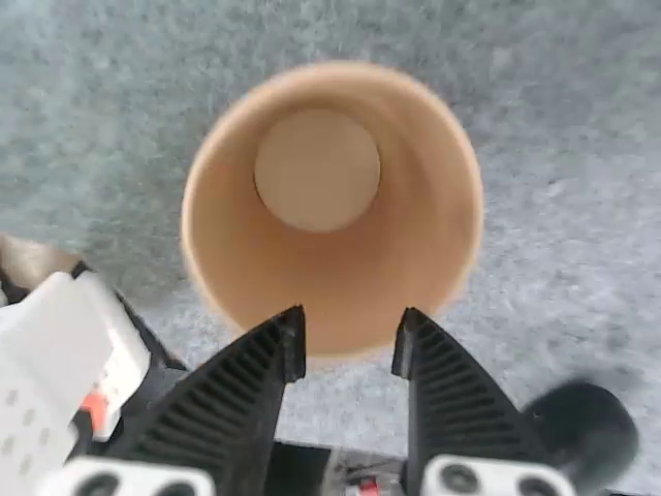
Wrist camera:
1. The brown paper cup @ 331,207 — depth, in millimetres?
207 mm.
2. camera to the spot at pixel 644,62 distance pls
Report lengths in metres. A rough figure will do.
0.19 m.
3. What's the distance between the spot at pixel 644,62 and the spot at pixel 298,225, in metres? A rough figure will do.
0.16 m.
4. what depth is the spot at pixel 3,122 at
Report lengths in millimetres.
184 mm.
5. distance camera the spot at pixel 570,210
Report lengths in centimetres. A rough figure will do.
21 cm.
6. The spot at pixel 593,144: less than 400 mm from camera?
Yes.
